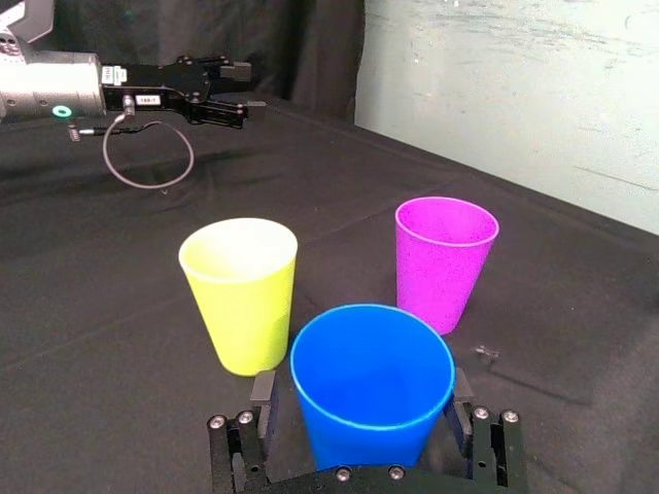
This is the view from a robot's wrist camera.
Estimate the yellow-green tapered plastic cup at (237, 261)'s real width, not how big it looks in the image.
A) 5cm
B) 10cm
A
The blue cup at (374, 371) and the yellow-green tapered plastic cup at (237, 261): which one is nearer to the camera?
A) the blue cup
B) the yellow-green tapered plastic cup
A
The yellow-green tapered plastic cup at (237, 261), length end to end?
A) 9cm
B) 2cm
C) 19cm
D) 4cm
A
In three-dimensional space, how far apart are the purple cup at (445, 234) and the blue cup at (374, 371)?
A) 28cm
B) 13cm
B
